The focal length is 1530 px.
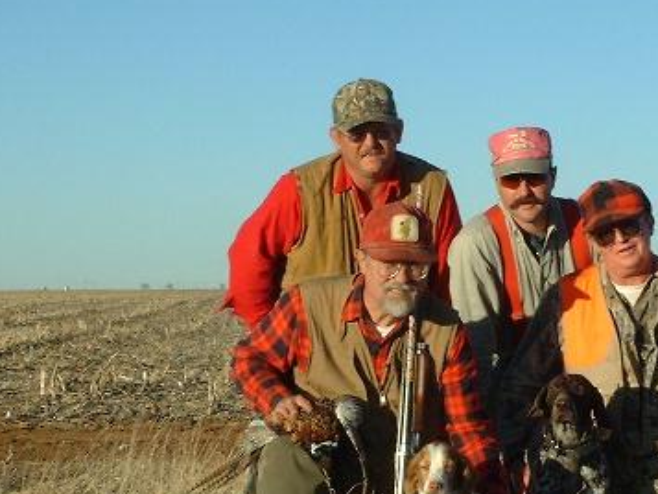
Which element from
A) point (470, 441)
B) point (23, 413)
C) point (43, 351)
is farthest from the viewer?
point (43, 351)

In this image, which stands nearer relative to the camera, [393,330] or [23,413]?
[393,330]

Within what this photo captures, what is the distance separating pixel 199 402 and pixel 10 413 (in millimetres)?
1973

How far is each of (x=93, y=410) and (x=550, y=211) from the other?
9102 mm

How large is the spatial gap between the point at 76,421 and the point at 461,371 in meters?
8.99

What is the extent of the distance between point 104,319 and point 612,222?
1491 inches

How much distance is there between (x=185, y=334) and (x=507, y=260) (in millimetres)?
28005

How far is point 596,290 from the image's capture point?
6.22 meters

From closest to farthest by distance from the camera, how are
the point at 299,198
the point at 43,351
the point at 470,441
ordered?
the point at 470,441 → the point at 299,198 → the point at 43,351

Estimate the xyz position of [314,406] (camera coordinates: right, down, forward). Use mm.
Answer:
(-54, 589, 5663)

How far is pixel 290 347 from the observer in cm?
600

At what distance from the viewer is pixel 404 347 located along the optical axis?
19.1ft

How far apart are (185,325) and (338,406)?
34.8 meters

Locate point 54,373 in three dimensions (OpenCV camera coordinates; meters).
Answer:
(-3.41, 1.57, 19.28)

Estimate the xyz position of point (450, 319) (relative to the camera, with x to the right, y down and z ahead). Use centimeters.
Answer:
(47, 28, 585)

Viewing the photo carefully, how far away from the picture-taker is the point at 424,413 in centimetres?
570

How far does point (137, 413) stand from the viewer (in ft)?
48.4

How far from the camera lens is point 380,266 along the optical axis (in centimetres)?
574

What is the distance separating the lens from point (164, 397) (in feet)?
54.1

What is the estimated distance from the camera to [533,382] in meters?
6.34

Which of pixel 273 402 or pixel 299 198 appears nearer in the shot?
pixel 273 402

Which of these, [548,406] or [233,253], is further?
[233,253]

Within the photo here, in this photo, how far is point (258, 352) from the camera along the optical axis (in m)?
5.99
